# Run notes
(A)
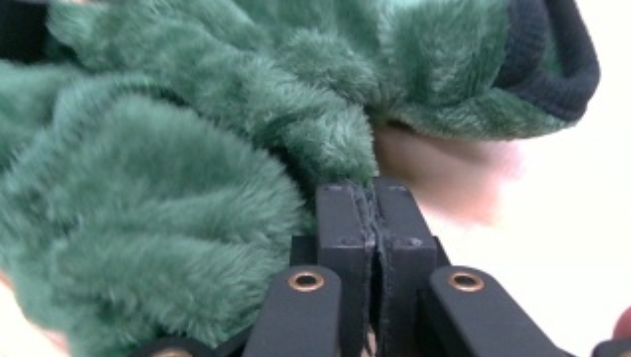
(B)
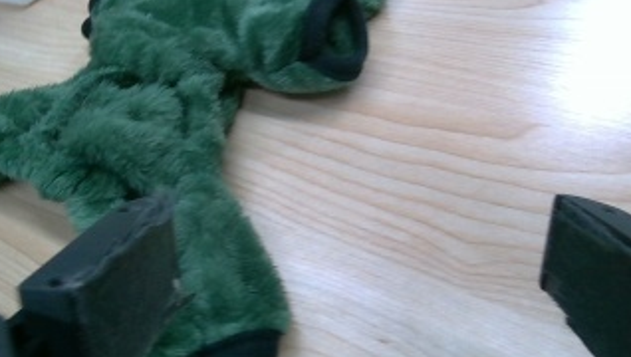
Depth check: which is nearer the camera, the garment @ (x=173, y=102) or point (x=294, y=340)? It looks like point (x=294, y=340) is nearer.
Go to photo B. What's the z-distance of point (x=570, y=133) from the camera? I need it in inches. It's 6.9 inches away.
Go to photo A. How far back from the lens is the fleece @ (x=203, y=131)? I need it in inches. 4.2 inches, roughly.
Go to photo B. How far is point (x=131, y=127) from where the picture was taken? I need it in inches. Looks like 6.8 inches.
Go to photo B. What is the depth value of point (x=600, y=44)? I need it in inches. Roughly 8.1 inches from the viewpoint.
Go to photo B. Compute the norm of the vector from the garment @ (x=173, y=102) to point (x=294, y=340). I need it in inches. Around 4.5 inches.
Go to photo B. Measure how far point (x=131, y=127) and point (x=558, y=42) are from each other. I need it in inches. Roughly 8.0 inches.
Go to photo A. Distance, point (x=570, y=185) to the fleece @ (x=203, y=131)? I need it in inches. I get 4.3 inches.
